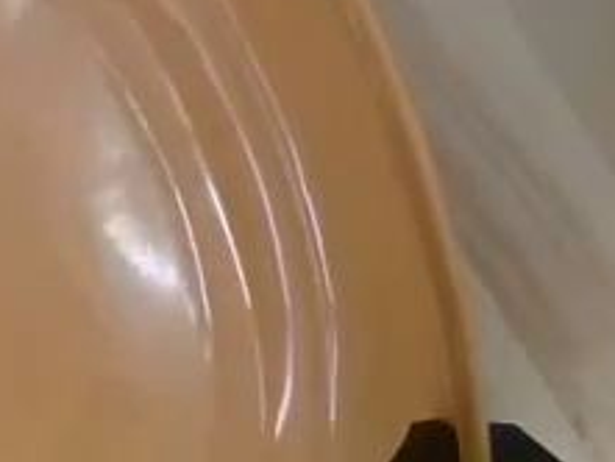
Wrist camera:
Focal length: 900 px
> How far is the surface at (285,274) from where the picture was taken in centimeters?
12.7 centimeters.
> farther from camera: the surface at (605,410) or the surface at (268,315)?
The surface at (605,410).
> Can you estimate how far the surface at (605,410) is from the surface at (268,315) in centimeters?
14.7 centimeters.
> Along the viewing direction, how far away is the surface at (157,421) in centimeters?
13.6 centimeters.
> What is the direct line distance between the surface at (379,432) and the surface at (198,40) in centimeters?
5.9 centimeters.
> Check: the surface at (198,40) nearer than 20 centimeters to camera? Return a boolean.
True
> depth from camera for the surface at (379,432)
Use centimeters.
11.9 centimeters.
